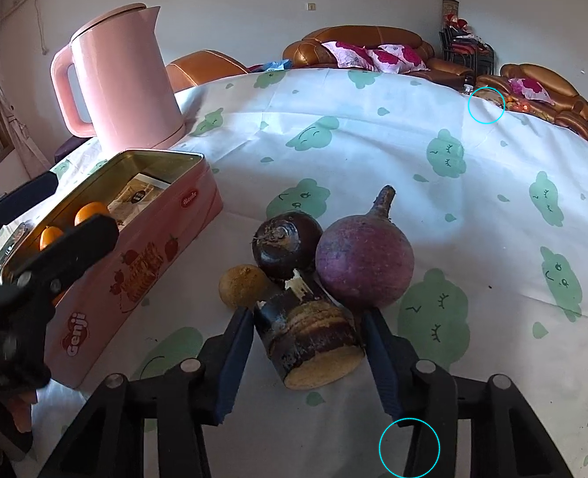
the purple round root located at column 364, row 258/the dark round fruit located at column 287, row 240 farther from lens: dark round fruit
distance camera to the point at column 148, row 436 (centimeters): 9.6
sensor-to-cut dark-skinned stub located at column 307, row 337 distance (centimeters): 9.7
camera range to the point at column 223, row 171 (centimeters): 26.2
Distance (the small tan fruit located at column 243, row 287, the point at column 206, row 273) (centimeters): 4.6
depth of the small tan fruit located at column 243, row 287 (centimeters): 13.7
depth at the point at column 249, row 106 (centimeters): 33.6
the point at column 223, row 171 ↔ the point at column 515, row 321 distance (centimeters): 27.6
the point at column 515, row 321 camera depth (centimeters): 11.3
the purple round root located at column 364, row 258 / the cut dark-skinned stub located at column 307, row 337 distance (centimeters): 4.2
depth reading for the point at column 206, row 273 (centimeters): 17.0
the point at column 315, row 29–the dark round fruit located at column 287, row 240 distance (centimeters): 297.3
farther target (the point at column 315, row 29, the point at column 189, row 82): point at column 315, row 29
